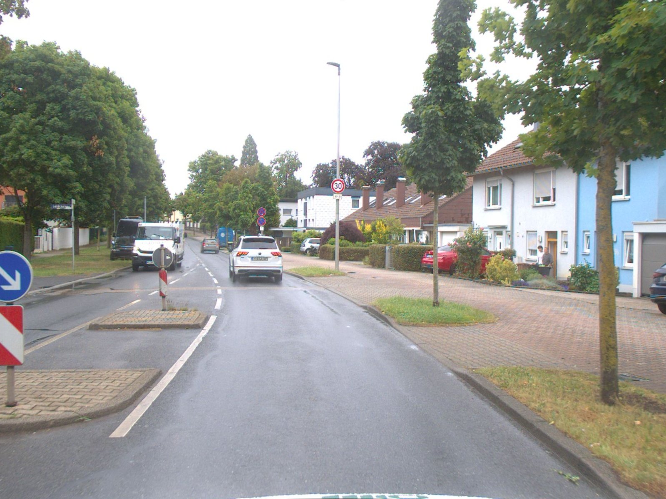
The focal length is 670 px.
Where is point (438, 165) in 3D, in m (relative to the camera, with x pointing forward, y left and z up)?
(14.67, -2.31, 1.75)

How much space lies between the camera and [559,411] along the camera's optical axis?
5.85 meters

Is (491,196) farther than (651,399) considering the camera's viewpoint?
Yes

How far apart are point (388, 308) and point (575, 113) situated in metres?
7.94

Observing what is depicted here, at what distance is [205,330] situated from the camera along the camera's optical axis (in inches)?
460

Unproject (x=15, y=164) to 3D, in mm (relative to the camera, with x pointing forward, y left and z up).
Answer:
(33442, 15739, 4019)

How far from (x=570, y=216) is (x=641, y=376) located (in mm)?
20926

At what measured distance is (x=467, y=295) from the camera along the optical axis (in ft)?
60.0

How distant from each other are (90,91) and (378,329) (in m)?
24.2

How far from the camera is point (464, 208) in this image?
152ft

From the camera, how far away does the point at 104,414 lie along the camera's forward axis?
5907 mm

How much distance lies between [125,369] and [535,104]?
5374 mm

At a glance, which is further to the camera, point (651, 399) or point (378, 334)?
point (378, 334)

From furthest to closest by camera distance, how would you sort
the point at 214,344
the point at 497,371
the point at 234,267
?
the point at 234,267 > the point at 214,344 > the point at 497,371

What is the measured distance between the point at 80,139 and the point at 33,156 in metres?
2.58

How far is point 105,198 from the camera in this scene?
32.1 m

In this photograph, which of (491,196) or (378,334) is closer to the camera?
(378,334)

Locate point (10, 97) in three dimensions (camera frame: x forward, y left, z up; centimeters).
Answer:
(2933, 1401, 628)

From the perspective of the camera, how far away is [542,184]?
30.7 meters

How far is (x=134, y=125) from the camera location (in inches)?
1751

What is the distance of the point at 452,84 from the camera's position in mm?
14703

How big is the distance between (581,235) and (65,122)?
76.2ft

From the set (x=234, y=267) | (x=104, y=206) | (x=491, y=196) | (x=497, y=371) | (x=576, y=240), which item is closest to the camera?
(x=497, y=371)
